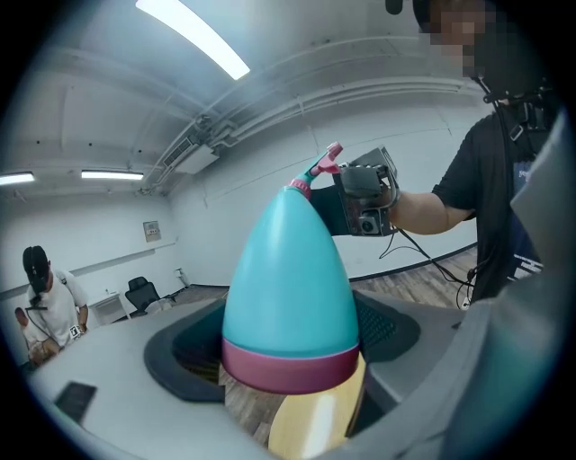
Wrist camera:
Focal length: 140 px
Q: Taking depth into account, what's the distance between pixel (x=266, y=144) and pixel (x=352, y=152)?
A: 321 cm B: 158 cm C: 654 cm
A: B
Q: Can you tell if pixel (x=204, y=252) is closer to the camera than pixel (x=239, y=235)?
A: Yes B: No
A: B
Q: distance camera pixel (x=266, y=144)
A: 238 cm B: 129 cm
A: A
Q: Now find how far pixel (x=204, y=252) is from pixel (x=343, y=157).
A: 388 cm B: 261 cm C: 859 cm D: 577 cm
A: A
Q: Depth of pixel (x=406, y=270) from the viewer?
A: 187 cm B: 87 cm C: 403 cm D: 870 cm
A: A
Q: For this image, determine the depth of pixel (x=343, y=157).
A: 200 cm B: 420 cm C: 290 cm
A: A
